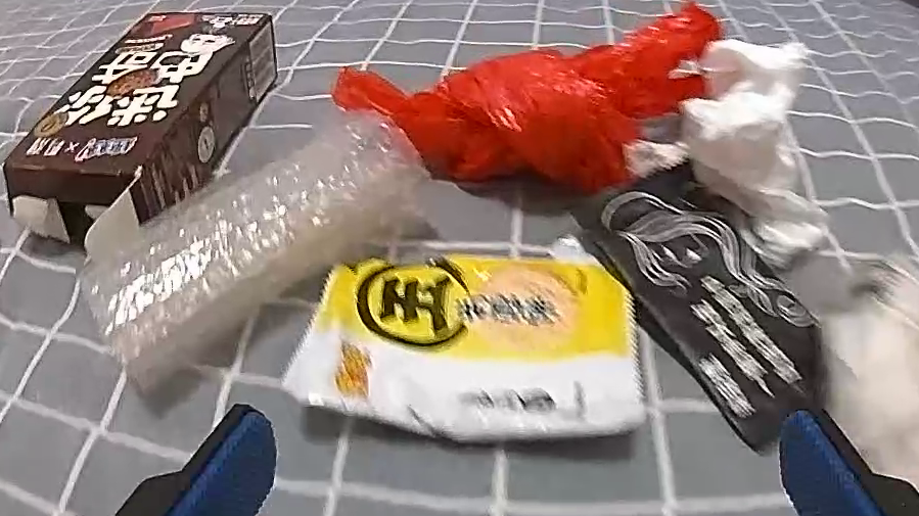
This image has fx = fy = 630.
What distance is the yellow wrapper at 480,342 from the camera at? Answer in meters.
0.208 meters, roughly.
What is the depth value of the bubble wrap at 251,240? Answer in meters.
The bubble wrap at 251,240 sits about 0.206 meters away.
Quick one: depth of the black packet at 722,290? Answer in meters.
Close to 0.230 meters.
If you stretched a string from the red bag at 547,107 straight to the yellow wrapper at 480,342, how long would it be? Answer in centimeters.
Straight line: 9.5 centimeters.
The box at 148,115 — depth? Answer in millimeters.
Close to 242 millimeters.
